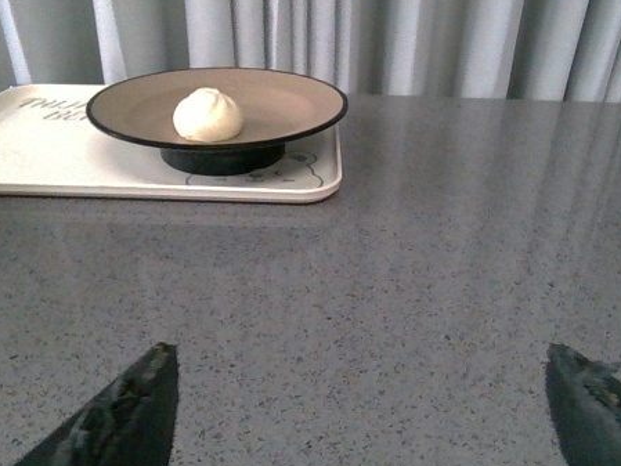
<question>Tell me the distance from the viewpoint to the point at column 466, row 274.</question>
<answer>35.6 cm</answer>
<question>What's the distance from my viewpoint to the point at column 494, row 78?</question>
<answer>70.1 cm</answer>
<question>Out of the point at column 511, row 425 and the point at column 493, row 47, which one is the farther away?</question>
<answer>the point at column 493, row 47</answer>
